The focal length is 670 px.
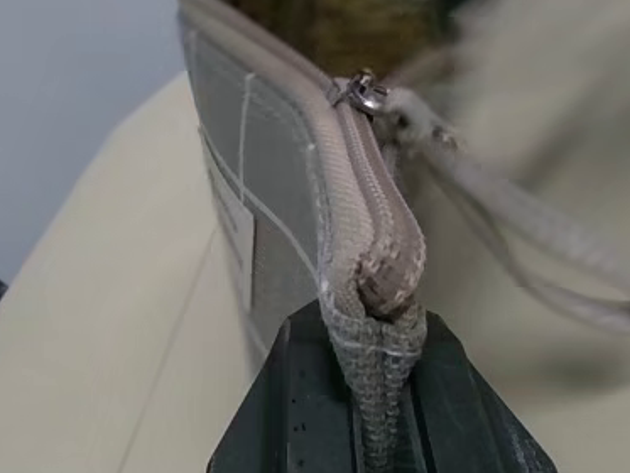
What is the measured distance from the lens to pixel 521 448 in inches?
2.62

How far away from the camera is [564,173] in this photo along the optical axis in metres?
0.214

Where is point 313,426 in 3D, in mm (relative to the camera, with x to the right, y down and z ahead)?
(0, 19, 66)

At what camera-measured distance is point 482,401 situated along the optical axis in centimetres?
7.0

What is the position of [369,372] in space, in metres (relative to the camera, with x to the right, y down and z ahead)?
(0.006, 0.014, 0.070)

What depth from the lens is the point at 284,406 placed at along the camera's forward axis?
0.224 ft

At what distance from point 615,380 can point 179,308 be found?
0.251 m

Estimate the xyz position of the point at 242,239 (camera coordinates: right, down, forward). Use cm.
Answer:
(-1.8, 0.1, 16.5)

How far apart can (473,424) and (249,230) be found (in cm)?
9.8

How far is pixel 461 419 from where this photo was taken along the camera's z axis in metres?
0.067

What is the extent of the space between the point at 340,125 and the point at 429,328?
3.6 centimetres

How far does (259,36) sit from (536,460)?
0.095m

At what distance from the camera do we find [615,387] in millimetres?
148

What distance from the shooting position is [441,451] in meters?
0.064

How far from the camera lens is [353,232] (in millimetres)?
79

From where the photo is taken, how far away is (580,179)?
20.6 cm
